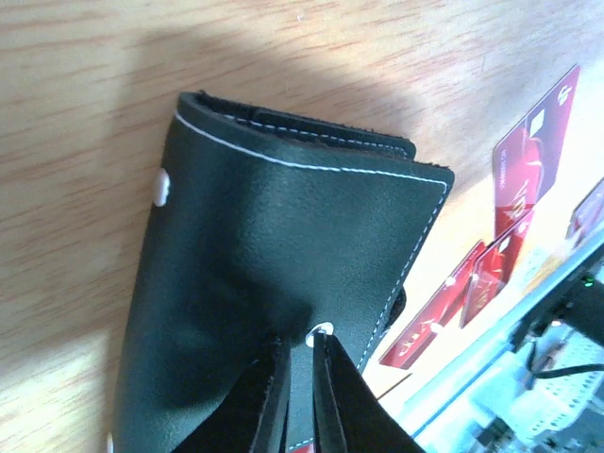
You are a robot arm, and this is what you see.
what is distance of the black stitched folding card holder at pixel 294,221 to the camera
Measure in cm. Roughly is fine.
Somewhere near 7 centimetres.

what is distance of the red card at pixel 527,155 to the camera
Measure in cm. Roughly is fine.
Somewhere near 17 centimetres.

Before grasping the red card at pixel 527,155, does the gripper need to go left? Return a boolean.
False

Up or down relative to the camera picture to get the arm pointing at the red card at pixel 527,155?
Up, in the image.

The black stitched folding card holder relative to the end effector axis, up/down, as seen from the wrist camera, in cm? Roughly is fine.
A correction of 4 centimetres up.

